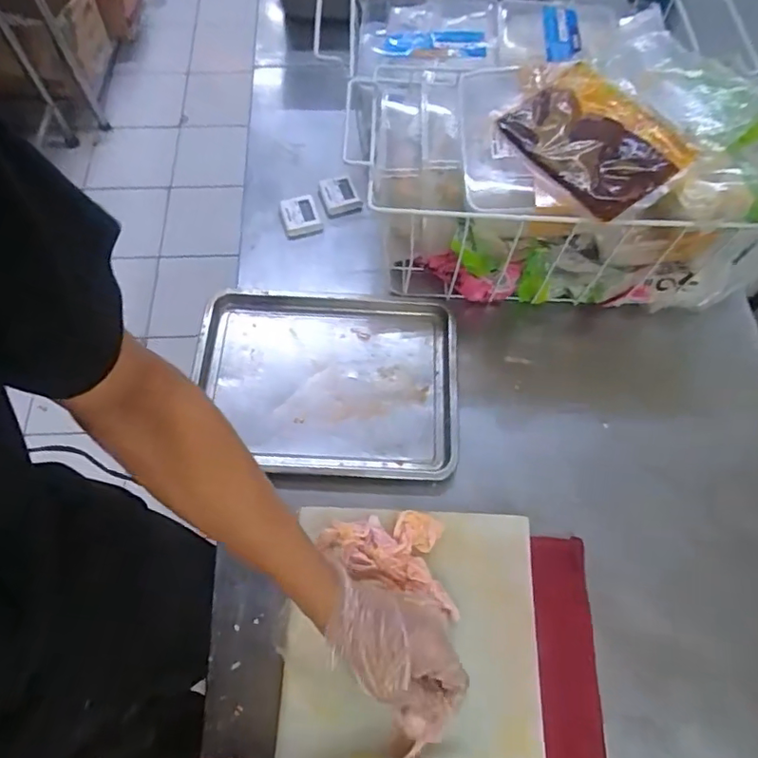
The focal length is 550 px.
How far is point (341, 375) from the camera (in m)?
0.663
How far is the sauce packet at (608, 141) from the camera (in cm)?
58.1
